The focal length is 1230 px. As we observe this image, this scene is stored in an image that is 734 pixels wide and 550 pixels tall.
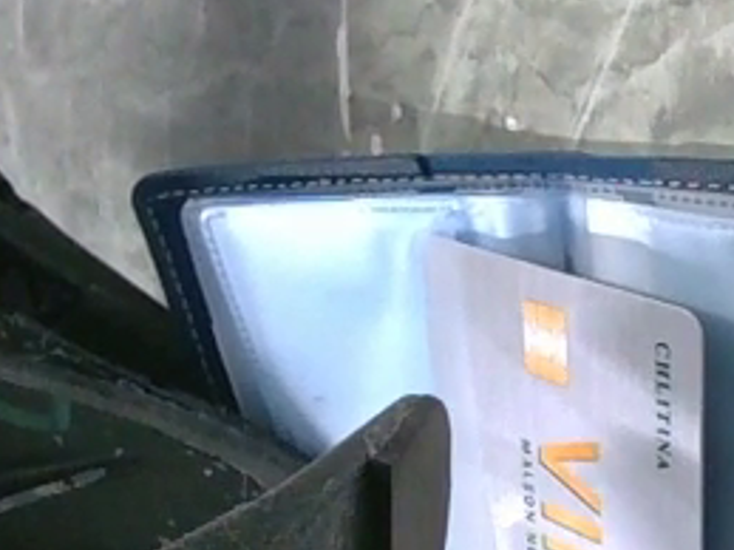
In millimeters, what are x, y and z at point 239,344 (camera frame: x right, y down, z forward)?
(-21, 12, 227)

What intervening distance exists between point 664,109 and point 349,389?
0.08 meters

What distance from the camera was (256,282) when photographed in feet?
0.72

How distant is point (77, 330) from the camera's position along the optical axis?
9.22 inches

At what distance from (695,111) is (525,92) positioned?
33mm

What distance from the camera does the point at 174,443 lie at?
215mm

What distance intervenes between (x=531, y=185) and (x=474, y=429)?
0.129 feet

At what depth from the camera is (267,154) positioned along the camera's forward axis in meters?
0.25

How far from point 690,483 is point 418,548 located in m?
0.04

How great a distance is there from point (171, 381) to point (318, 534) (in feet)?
0.44

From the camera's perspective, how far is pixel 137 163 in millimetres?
294

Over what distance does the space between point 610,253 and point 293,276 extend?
0.07 m

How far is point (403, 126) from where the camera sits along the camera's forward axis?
0.21 meters

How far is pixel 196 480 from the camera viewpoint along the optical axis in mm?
218

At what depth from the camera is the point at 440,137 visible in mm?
199

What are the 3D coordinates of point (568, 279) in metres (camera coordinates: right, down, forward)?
(0.027, 0.001, 0.166)

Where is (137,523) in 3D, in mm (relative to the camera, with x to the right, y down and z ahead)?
(-37, 42, 220)

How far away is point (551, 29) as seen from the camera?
172 mm
